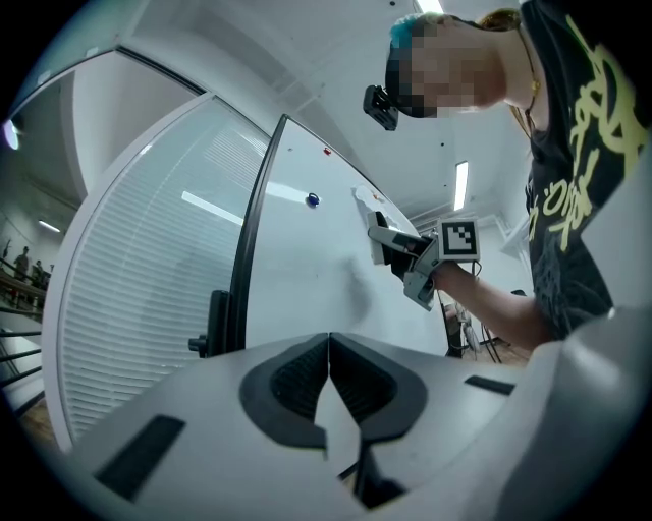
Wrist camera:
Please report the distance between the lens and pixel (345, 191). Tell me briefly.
Pixel (345, 191) appears at a camera distance of 446 mm.

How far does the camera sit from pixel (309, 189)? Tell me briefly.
Along the camera's viewing axis, pixel (309, 189) is 324 mm out.

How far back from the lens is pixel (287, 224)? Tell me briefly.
Pixel (287, 224) is at a depth of 249 mm.

